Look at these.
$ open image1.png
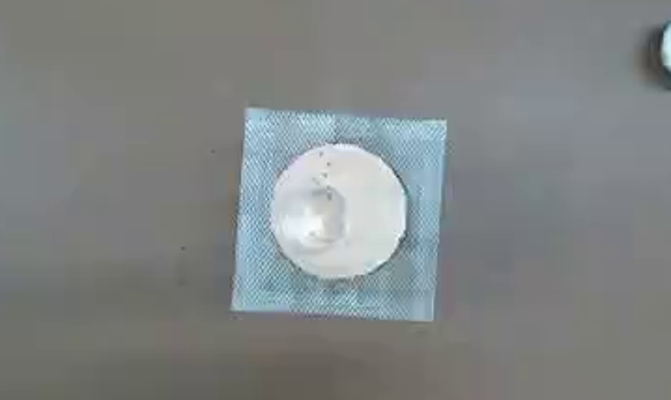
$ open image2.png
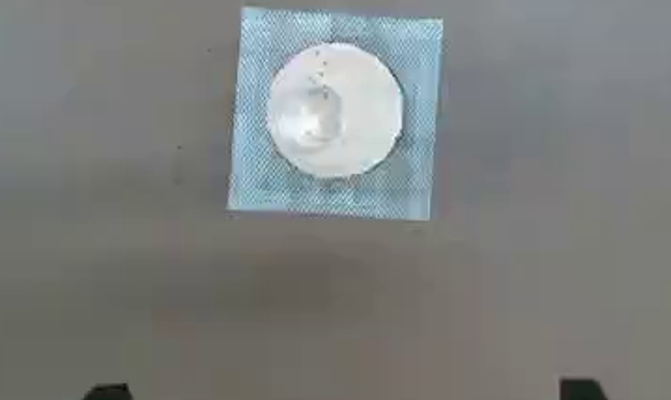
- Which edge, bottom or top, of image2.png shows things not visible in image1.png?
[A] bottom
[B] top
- A
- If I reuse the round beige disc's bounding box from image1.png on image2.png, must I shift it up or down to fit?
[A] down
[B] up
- B
